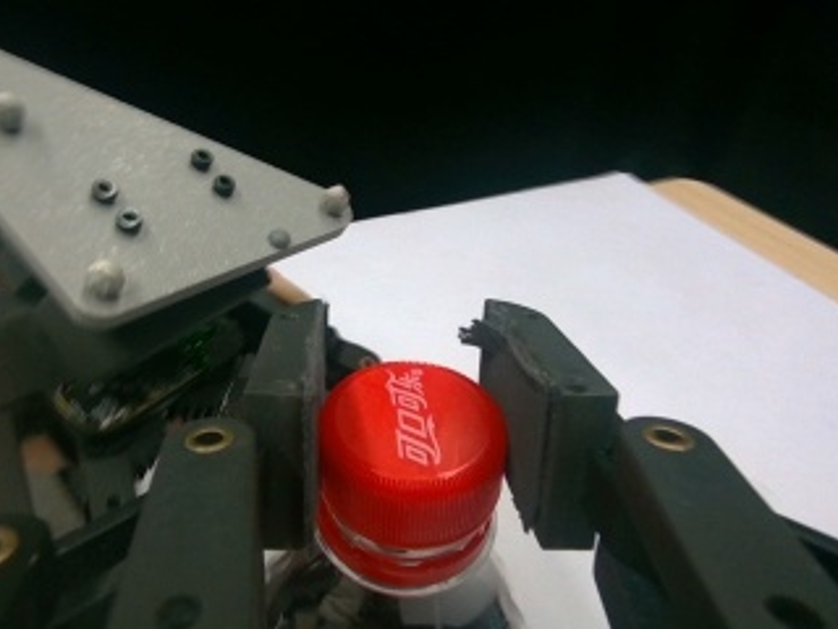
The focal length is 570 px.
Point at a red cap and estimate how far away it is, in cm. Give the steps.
Pixel: (412, 438)
Edge pixels: (409, 588), (415, 363)
Apparent size = sqrt((415 - 409)**2 + (588 - 363)**2) = 225 px
Actual size ~ 3.4 cm
Distance from the camera = focal length * actual size / apparent size = 570 * 3.4 / 225 = 8.6 cm
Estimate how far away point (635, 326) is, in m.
0.396
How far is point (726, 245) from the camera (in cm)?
47.3
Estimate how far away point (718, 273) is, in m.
0.442
